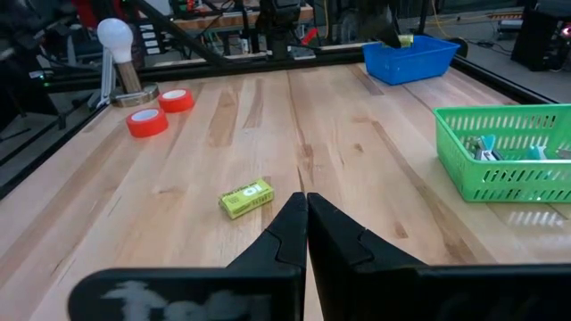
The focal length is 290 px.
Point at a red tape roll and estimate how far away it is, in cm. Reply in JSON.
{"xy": [147, 123], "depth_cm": 44.7}
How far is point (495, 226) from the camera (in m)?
0.257
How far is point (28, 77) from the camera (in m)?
0.669
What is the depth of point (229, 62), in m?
0.685
